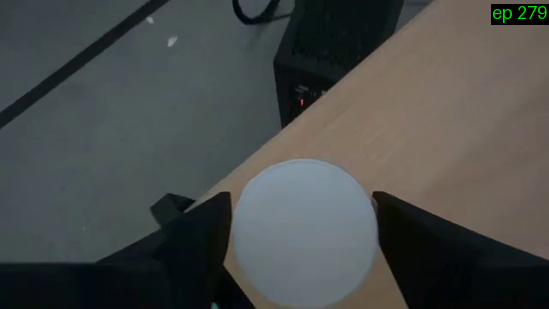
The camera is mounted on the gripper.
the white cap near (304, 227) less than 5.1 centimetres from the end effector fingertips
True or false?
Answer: True.
